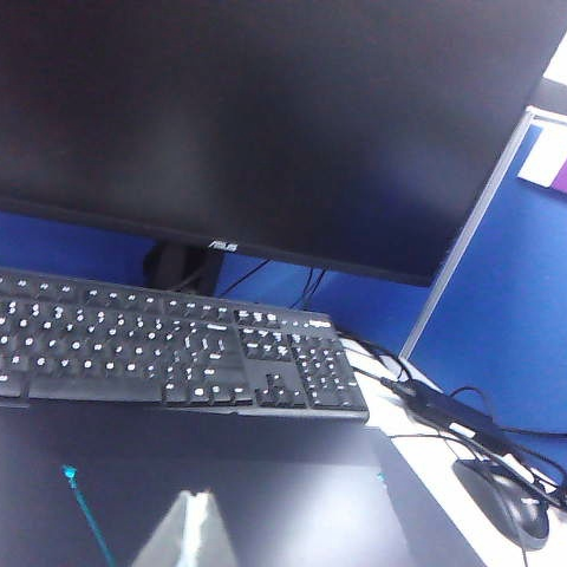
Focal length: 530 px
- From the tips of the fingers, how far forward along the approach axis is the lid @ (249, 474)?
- About 22.2 centimeters.
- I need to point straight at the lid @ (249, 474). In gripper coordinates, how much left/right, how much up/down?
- Right by 0.9 centimeters and down by 24.4 centimeters.
